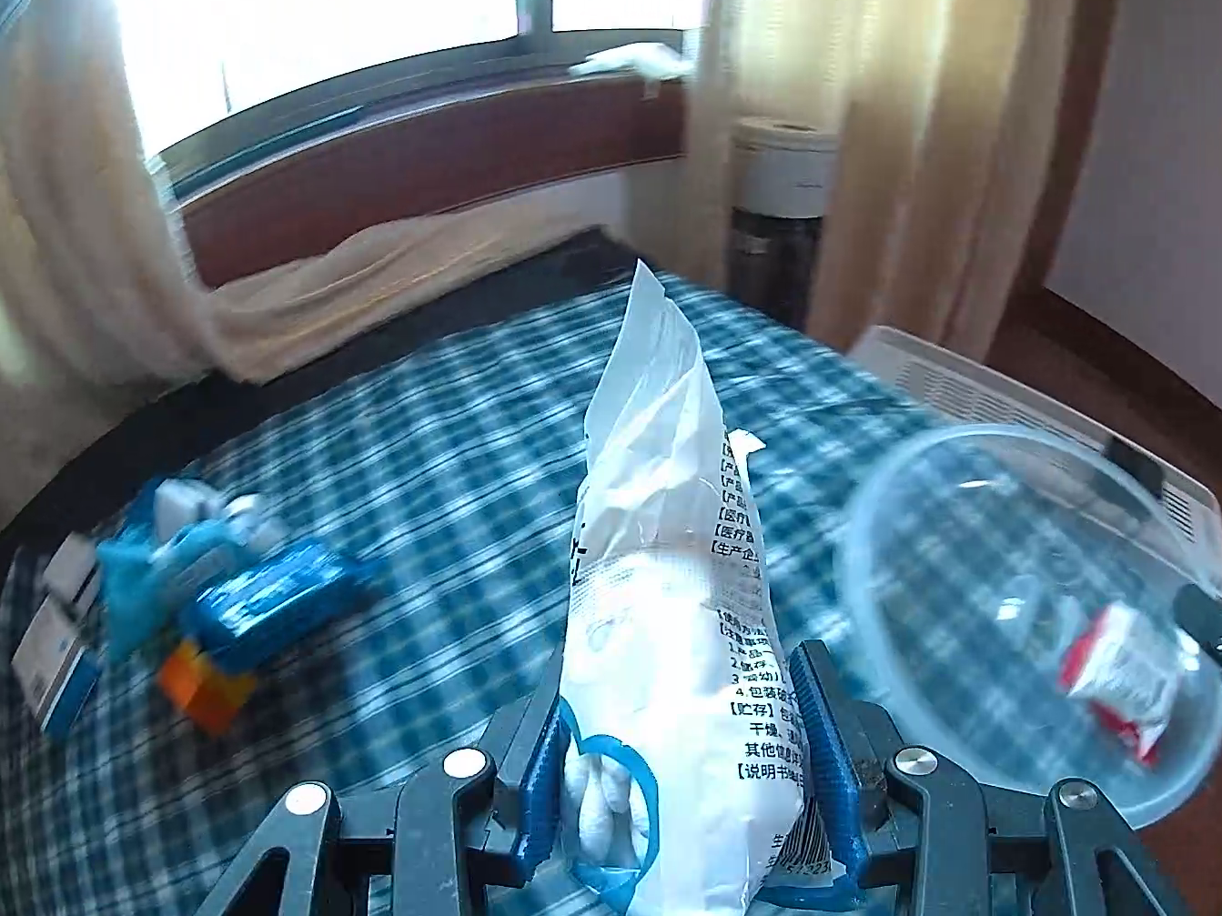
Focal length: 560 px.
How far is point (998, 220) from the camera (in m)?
0.973
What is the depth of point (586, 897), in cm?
16.1
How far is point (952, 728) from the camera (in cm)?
20.6
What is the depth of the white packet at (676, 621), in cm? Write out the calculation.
True size ≈ 3.7 cm
Edge pixels: (567, 628), (772, 616)
Size in pixels = √((772 - 567)² + (628 - 616)²) = 205 px
Depth = focal length · true size / size in pixels = 560 · 3.7 / 205 = 10.1 cm
